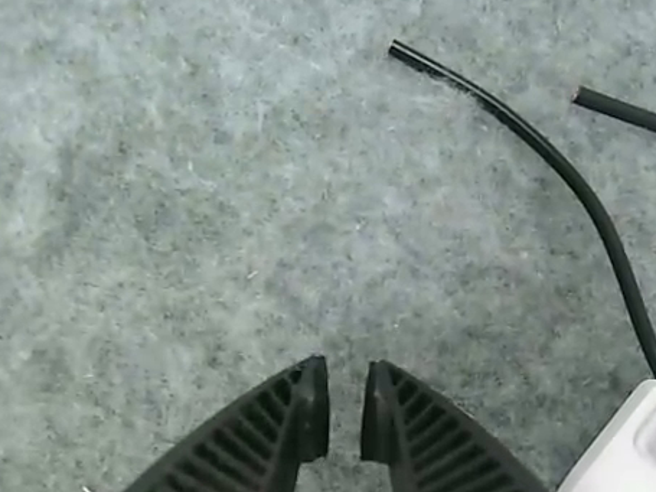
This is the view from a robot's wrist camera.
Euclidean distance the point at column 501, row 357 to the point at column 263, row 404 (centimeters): 7.7
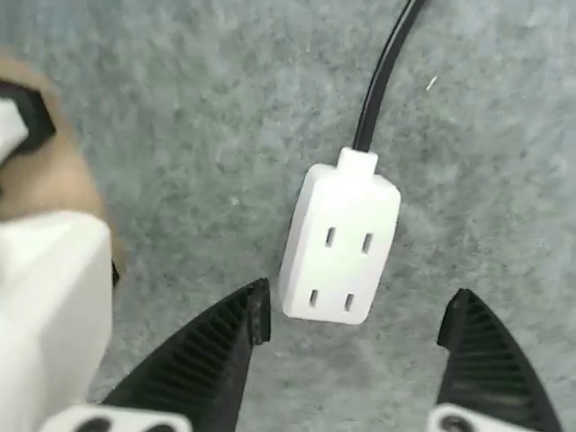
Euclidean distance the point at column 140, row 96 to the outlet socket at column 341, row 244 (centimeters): 7.4
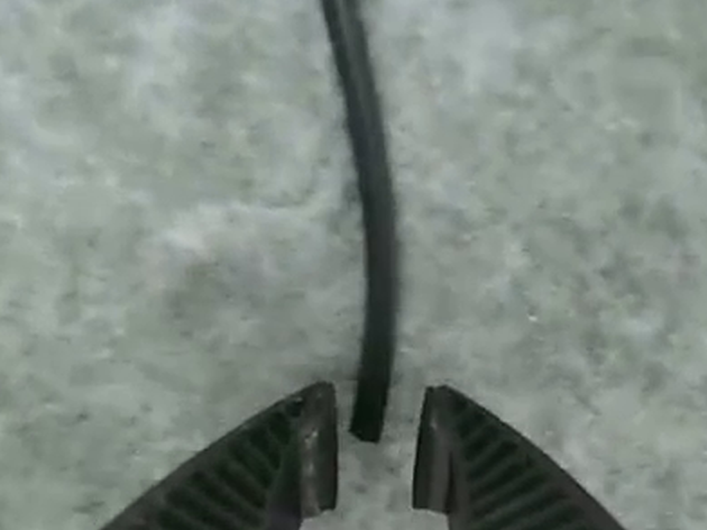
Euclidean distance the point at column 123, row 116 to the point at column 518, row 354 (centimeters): 7.0
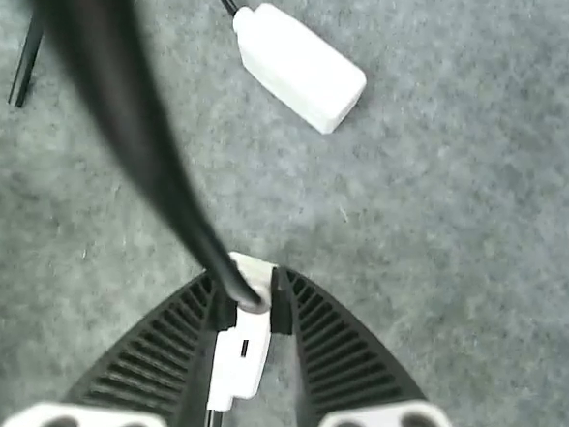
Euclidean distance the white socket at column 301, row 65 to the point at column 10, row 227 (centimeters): 13.6
